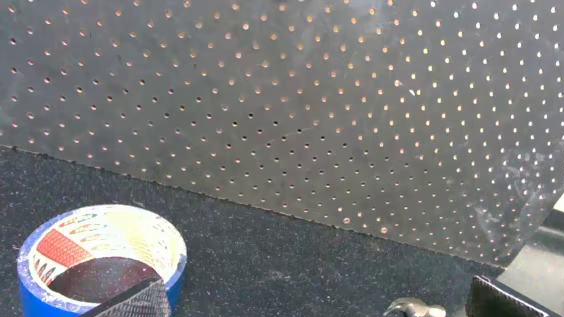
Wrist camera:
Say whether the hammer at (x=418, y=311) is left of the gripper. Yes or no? no
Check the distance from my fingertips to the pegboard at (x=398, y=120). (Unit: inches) 10.7 inches
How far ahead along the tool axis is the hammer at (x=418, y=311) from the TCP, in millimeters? 143 millimeters
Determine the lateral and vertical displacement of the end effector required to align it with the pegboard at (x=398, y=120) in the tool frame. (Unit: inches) 3.1 inches to the right and 1.2 inches down
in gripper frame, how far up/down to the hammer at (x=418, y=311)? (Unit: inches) 7.1 inches down
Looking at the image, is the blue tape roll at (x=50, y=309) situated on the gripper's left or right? left
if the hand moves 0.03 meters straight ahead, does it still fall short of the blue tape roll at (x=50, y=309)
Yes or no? yes
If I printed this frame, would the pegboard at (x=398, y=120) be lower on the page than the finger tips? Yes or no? no
